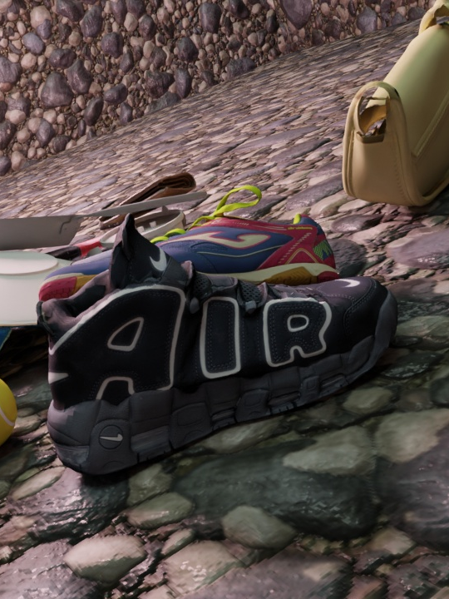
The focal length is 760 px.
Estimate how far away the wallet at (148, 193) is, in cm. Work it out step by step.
Opposite edges: (101, 221), (193, 176)
Real size ≈ 12.9 cm
Size in the image = √((193 - 101)² + (221 - 176)²) = 102 px
Depth = focal length · real size / size in the image = 760 · 12.9 / 102 = 96.1 cm
